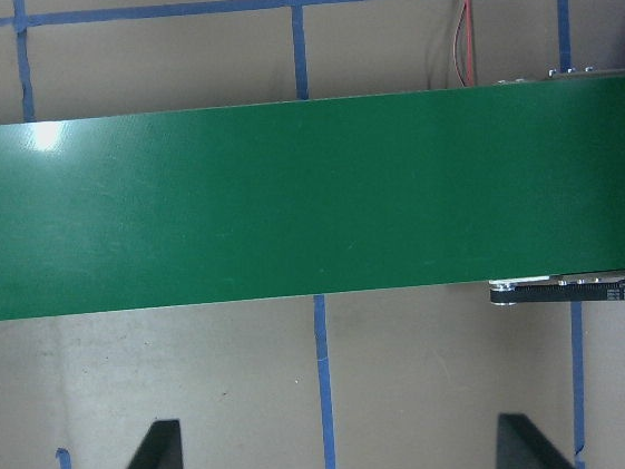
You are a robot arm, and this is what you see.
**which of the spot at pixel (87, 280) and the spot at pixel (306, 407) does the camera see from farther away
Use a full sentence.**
Of the spot at pixel (87, 280) and the spot at pixel (306, 407), the one with the larger depth is the spot at pixel (306, 407).

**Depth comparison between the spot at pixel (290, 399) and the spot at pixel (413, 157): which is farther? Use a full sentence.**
Of the spot at pixel (290, 399) and the spot at pixel (413, 157), the one farther from the camera is the spot at pixel (290, 399).

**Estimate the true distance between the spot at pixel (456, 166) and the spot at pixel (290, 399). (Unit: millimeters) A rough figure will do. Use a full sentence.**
Measured in 3D, the distance from the spot at pixel (456, 166) to the spot at pixel (290, 399) is 256 millimetres.

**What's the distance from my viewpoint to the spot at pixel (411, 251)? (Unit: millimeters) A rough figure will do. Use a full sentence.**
Relative to the camera, the spot at pixel (411, 251) sits at a depth of 399 millimetres.

